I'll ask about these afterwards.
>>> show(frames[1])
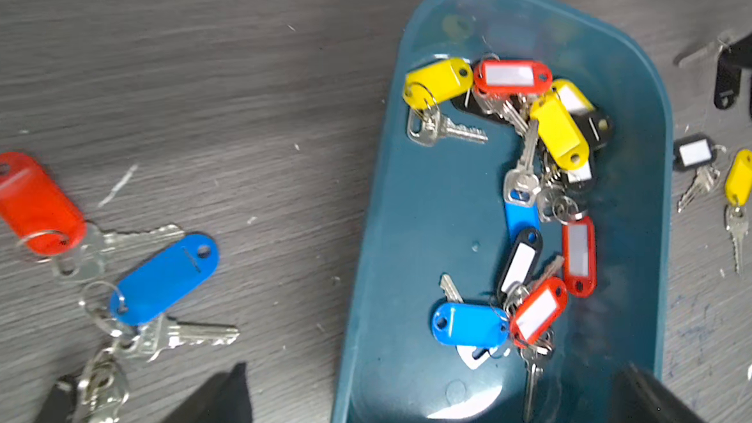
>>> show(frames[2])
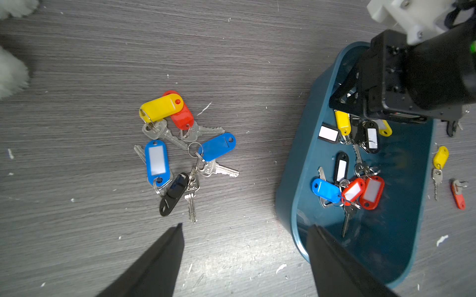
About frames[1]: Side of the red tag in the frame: left.
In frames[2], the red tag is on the right.
